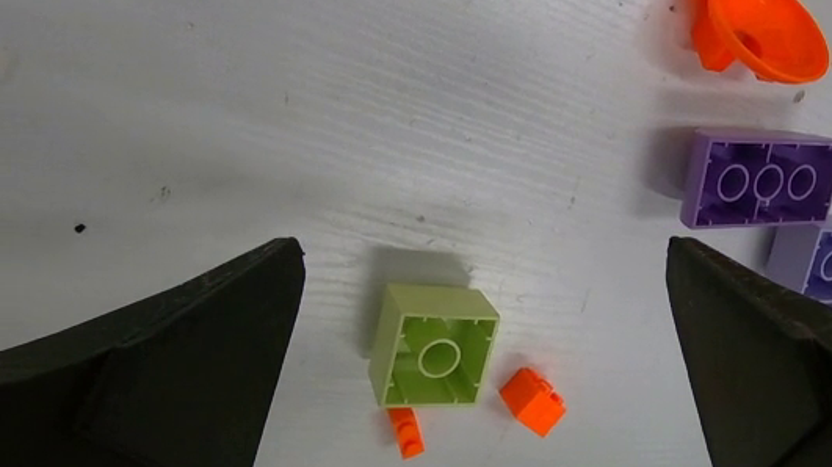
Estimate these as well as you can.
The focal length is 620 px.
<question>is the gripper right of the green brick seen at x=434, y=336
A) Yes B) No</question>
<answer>A</answer>
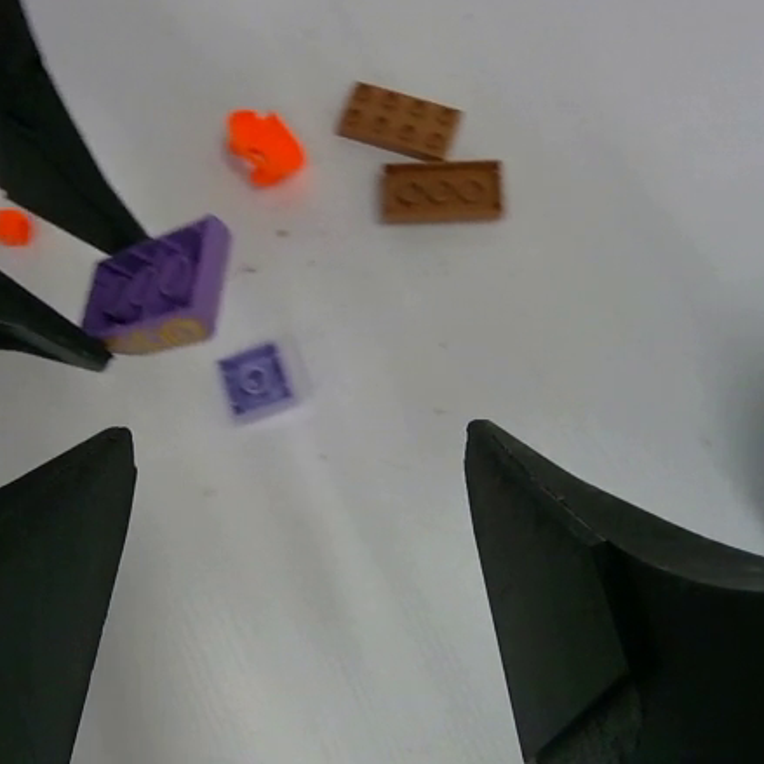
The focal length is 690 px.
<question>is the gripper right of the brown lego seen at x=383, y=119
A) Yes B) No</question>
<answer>B</answer>
